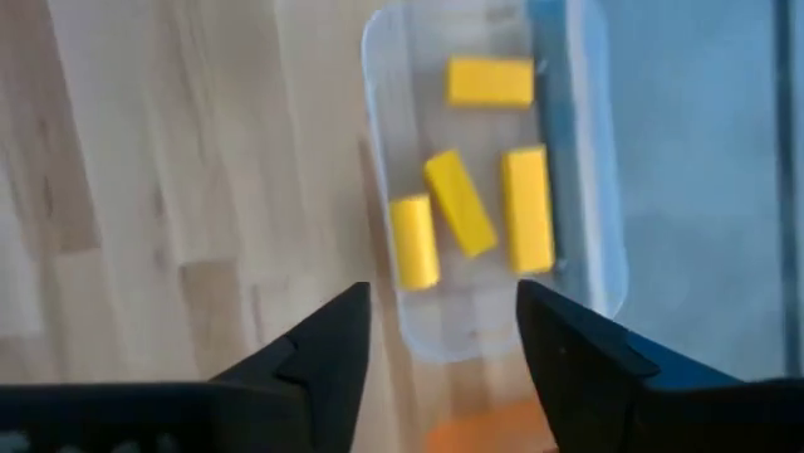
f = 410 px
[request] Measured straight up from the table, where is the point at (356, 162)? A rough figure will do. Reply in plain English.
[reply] Its height is 0 cm.
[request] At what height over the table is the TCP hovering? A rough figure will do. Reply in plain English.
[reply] The drop is 19 cm.
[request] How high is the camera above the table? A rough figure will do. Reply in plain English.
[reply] It's 30 cm up.
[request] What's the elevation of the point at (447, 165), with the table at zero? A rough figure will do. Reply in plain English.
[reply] Its height is 2 cm.
